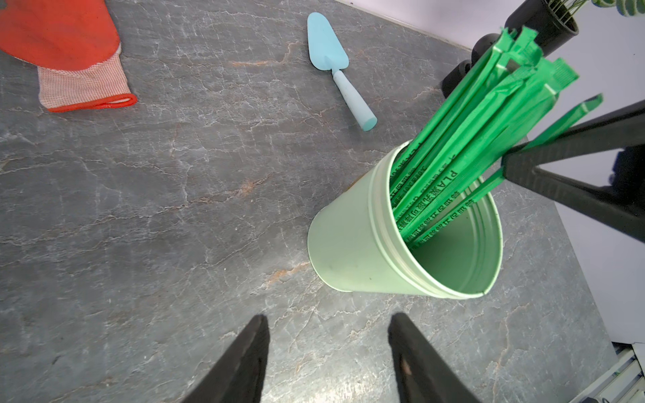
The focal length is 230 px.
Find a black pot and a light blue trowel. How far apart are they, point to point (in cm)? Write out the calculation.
Black pot: pixel (534, 14), depth ≈ 34.3 cm
Light blue trowel: pixel (328, 55), depth ≈ 36.8 cm
Difference in the image plane ≈ 31.6 cm
Depth difference = 36.8 − 34.3 = 2.5 cm
Distance = √(difference in the image plane² + depth difference²) = √(31.6² + 2.5²) = 31.7 cm
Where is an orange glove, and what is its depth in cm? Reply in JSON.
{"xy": [61, 35], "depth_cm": 23.3}
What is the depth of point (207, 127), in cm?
26.8
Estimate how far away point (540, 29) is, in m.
0.344
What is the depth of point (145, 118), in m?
0.244
